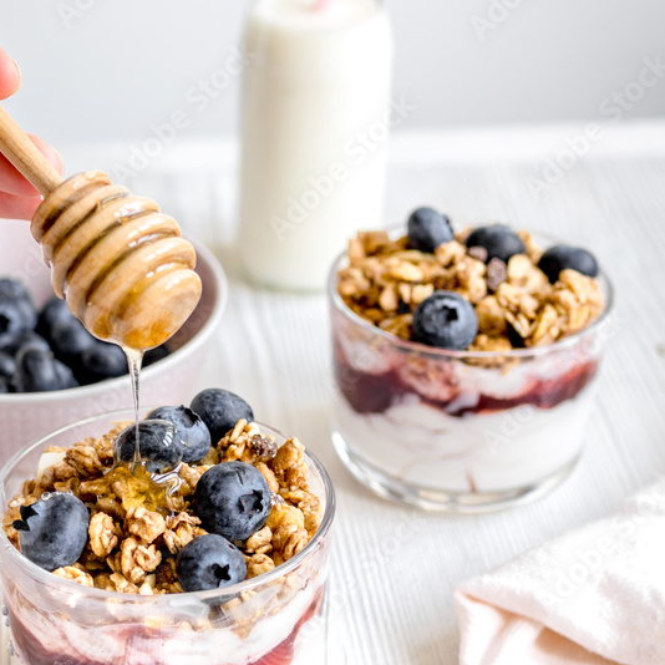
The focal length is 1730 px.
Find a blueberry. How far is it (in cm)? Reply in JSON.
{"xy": [54, 531], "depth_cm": 46.2}
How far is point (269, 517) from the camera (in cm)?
47.9
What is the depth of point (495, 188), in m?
0.825
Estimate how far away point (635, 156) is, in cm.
85.3
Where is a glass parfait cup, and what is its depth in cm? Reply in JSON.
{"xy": [160, 643], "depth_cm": 44.8}
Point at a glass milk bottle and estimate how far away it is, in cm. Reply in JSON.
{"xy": [313, 97], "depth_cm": 70.3}
